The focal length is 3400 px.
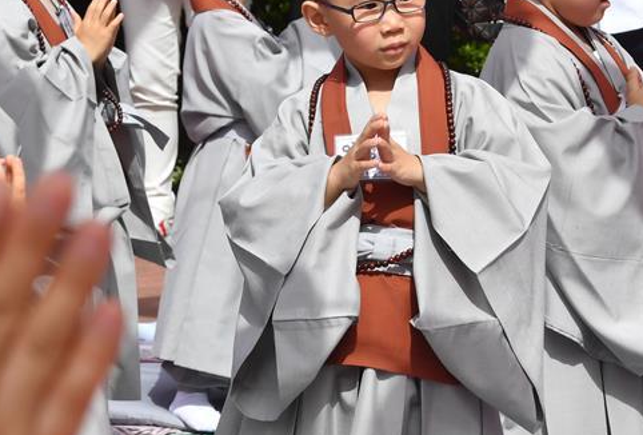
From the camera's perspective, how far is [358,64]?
6993mm

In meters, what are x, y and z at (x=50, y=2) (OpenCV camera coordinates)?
(-0.77, -0.61, 9.61)

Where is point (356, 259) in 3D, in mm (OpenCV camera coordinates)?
(68, 81, 6541)

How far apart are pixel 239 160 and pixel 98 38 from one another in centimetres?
136

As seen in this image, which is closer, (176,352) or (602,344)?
(602,344)

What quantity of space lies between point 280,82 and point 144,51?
130 inches

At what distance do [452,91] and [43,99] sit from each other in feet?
7.92

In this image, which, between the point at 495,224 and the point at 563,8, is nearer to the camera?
the point at 495,224

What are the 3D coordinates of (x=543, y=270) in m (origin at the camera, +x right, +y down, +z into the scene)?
(0.44, 0.10, 6.73)

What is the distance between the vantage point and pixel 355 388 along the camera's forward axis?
663 centimetres

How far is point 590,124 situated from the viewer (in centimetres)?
770

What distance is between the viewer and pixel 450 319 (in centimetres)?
629

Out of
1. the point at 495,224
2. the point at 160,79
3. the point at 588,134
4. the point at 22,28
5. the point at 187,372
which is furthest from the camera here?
the point at 160,79

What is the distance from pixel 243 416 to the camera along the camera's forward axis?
7.02 meters

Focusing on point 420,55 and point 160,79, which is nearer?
point 420,55

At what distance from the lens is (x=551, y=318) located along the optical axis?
7.71 meters

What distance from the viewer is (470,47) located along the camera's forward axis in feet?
48.6

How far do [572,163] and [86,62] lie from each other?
1.89m

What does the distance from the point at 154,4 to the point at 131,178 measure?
3361mm

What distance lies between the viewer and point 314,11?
23.5ft

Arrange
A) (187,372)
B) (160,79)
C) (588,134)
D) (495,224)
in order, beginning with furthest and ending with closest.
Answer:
(160,79) → (187,372) → (588,134) → (495,224)

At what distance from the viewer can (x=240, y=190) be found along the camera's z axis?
6702 mm

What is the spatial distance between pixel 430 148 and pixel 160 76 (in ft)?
22.7
